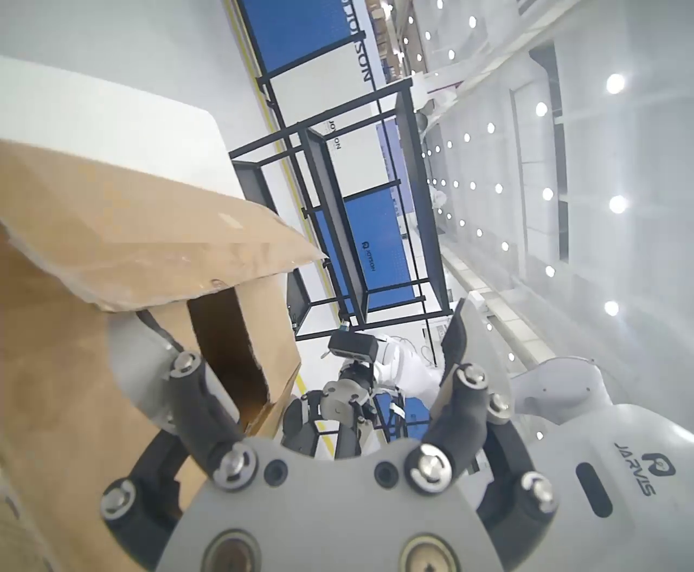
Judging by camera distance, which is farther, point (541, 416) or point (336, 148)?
point (336, 148)

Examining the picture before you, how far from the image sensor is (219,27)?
1.997 meters

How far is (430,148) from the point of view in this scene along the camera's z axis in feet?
20.179

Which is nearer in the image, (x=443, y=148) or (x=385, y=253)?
(x=385, y=253)

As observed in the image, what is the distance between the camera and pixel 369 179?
9.302ft

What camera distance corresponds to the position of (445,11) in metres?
3.880

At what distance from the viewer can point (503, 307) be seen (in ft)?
18.123

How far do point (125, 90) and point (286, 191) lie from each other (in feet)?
8.065

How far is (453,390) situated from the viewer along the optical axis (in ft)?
0.253

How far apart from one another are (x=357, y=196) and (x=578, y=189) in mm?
3803

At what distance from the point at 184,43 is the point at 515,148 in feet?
17.495

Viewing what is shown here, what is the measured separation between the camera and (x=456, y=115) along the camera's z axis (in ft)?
17.816

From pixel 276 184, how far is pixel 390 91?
1997 mm

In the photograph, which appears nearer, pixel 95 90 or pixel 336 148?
pixel 95 90

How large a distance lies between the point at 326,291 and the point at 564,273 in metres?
4.478

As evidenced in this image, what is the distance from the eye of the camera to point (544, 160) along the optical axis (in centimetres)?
418.0

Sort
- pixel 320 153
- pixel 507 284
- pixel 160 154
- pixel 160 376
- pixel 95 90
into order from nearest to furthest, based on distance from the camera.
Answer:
pixel 160 376, pixel 95 90, pixel 160 154, pixel 320 153, pixel 507 284

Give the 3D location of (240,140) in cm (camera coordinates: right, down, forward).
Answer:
(-70.0, -116.2, 196.2)

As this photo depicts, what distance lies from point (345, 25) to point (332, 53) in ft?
0.887

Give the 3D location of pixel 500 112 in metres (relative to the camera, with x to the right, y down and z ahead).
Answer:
(3.073, -3.230, 4.483)

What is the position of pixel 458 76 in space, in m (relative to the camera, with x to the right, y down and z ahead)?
(2.079, -3.505, 4.033)

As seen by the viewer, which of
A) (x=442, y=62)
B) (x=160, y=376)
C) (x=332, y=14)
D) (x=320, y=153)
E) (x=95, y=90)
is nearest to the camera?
(x=160, y=376)

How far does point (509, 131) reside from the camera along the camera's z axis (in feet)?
14.749
